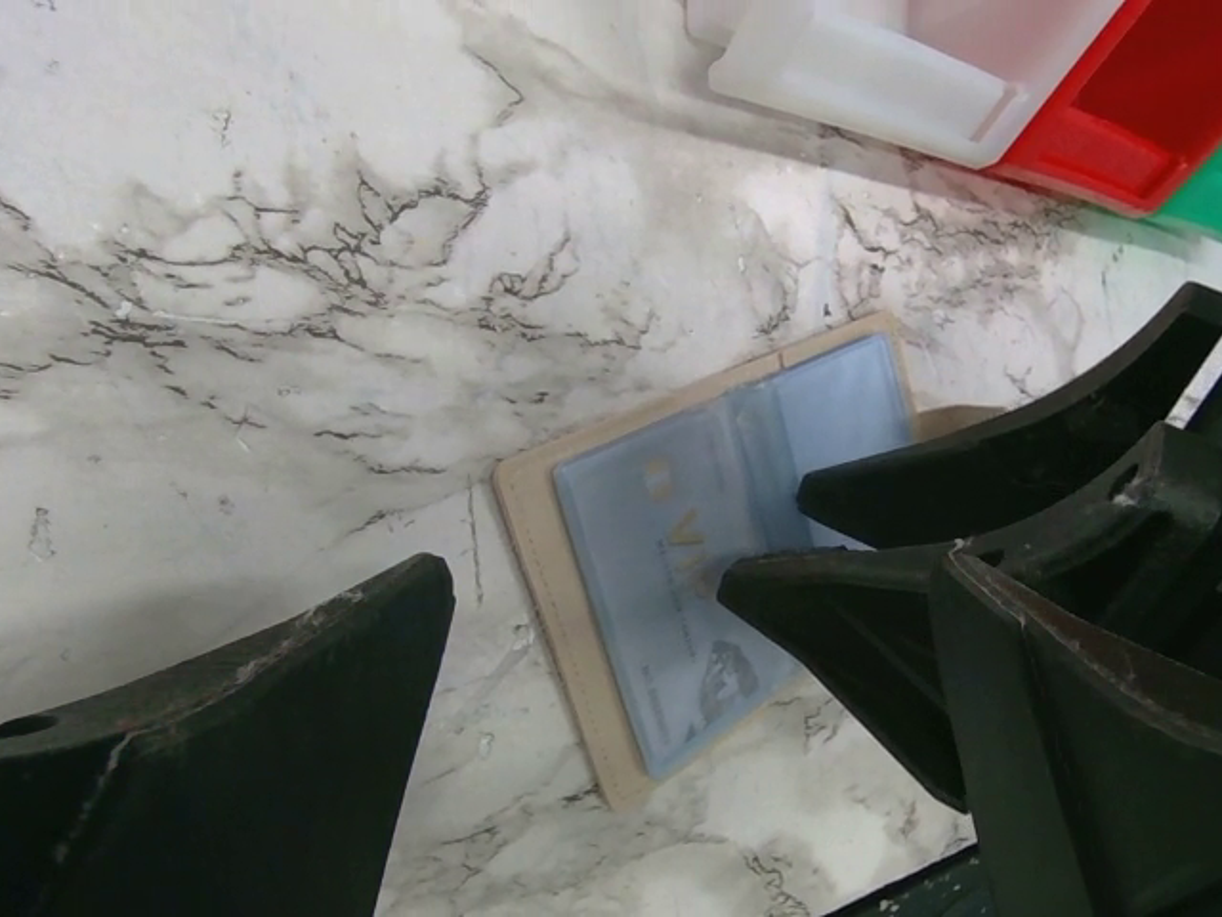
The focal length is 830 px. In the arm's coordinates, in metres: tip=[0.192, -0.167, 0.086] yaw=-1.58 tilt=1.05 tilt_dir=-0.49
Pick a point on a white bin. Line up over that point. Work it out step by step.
White bin: pixel (930, 75)
Spot straight below the gripper: (511, 544)
Gap right in the image ≈ 0.109 m
Gap up in the image ≈ 0.134 m
Image right, in the arm's axes = (cos(yaw), sin(yaw)) = (cos(-1.58), sin(-1.58)) = (-0.009, -1.000)
Image up, in the arm's axes = (-sin(yaw), cos(yaw)) = (1.000, -0.009)
Move = gap right * image right + gap up * image up = 0.109 * (-0.009, -1.000) + 0.134 * (1.000, -0.009) = (0.133, -0.110) m
Target = tip + move = (0.192, -0.167) + (0.133, -0.110) = (0.325, -0.277) m
Length of the move = sqrt(0.133^2 + (-0.110)^2) = 0.173 m
Lined up to begin with (within 0.02 m)? 0.173 >= 0.02, so no
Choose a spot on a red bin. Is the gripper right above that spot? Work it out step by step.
Red bin: pixel (1173, 77)
Spot straight below the gripper: (511, 544)
Gap right in the image ≈ 0.263 m
Gap up in the image ≈ 0.179 m
Image right, in the arm's axes = (cos(yaw), sin(yaw)) = (cos(-1.58), sin(-1.58)) = (-0.009, -1.000)
Image up, in the arm's axes = (-sin(yaw), cos(yaw)) = (1.000, -0.009)
Move = gap right * image right + gap up * image up = 0.263 * (-0.009, -1.000) + 0.179 * (1.000, -0.009) = (0.177, -0.265) m
Target = tip + move = (0.192, -0.167) + (0.177, -0.265) = (0.369, -0.432) m
Length of the move = sqrt(0.177^2 + (-0.265)^2) = 0.319 m
Lined up (within 0.02 m)? 0.319 >= 0.02, so no
